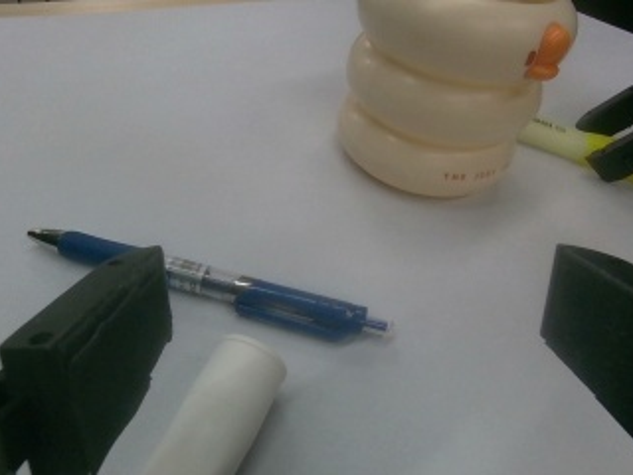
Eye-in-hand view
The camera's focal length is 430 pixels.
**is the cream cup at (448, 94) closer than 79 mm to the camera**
no

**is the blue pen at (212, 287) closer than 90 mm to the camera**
no

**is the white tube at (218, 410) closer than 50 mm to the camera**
no

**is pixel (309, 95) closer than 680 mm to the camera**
yes

